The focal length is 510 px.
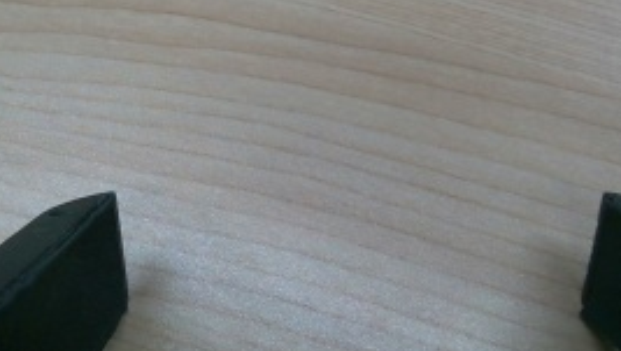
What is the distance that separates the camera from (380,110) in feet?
0.394

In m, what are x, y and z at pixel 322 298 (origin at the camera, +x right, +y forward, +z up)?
(0.002, 0.101, -0.025)

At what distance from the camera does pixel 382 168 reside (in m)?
0.113

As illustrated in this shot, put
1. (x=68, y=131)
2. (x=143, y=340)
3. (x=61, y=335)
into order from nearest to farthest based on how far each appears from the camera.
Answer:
(x=61, y=335), (x=143, y=340), (x=68, y=131)

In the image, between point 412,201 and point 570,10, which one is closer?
point 412,201

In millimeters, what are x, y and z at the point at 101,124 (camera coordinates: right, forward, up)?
(-49, 118, 12)

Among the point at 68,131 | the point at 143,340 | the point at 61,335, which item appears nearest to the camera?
the point at 61,335

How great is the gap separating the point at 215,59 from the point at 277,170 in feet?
0.117

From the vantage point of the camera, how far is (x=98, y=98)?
122mm

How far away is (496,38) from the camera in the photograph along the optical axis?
13.0 centimetres

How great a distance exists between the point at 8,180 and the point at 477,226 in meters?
0.103

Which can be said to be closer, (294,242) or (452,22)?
(294,242)

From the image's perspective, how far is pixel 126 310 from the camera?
0.098m

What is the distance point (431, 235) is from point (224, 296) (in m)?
0.045

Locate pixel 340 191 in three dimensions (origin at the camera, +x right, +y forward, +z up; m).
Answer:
(0.007, 0.111, -0.004)

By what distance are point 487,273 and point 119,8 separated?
0.371ft

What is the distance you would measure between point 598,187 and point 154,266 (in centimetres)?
9.8

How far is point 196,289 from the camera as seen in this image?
0.333 feet

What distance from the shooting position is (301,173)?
11.3 centimetres

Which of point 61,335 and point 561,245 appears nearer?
point 61,335

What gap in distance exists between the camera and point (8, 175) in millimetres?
112

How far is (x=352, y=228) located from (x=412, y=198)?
1.5cm

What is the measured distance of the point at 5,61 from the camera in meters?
0.127
